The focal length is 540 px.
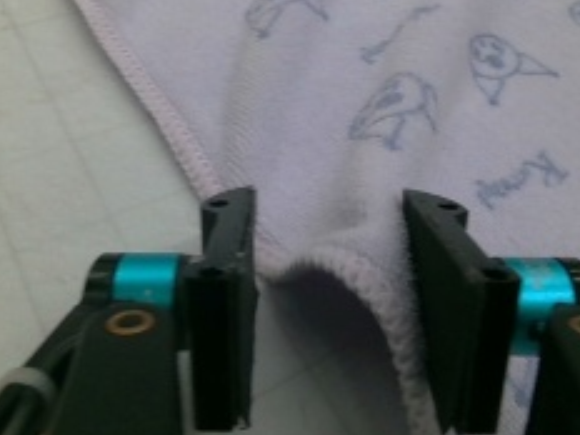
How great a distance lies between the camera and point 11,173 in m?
0.117

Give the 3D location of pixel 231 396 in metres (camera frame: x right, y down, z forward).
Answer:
(-0.008, 0.023, 0.070)

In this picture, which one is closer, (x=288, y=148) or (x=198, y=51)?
(x=288, y=148)

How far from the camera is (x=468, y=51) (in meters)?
0.157

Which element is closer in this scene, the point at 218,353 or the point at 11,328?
the point at 218,353

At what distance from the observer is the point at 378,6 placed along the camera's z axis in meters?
0.163

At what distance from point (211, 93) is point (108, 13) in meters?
0.044

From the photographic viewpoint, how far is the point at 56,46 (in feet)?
0.467

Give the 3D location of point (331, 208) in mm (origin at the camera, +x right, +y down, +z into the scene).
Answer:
(8, -2, 105)

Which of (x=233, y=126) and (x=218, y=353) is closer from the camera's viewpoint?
(x=218, y=353)

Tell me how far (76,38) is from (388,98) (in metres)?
0.086

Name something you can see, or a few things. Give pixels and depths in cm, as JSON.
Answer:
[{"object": "stitched hem", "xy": [346, 273], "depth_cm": 8.7}]

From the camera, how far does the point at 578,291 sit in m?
0.079

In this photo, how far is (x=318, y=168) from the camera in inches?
4.49

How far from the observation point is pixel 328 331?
0.092m

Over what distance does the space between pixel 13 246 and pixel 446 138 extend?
0.098 meters

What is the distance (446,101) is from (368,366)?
7.5 cm

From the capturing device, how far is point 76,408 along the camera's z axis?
0.057m
